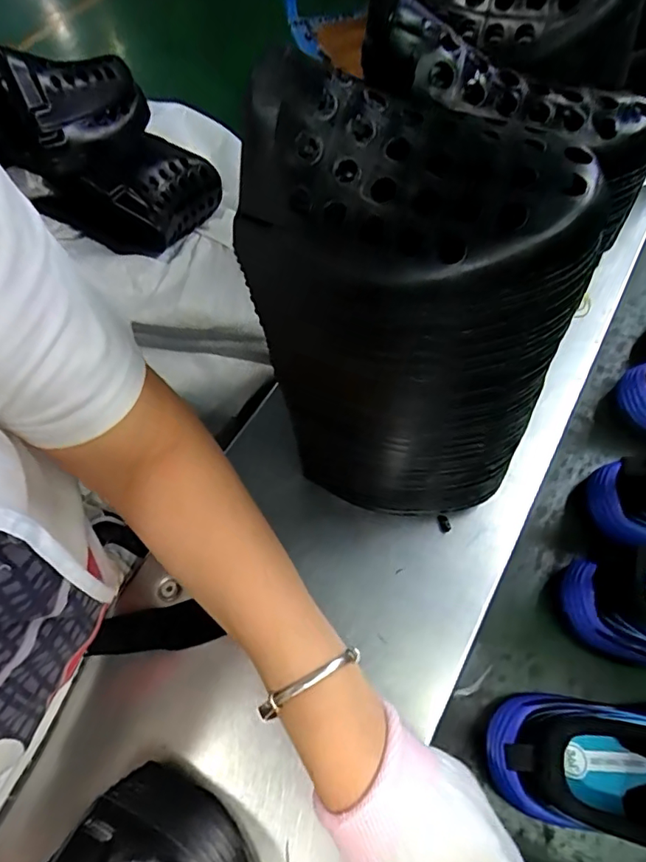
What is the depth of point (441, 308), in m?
0.26
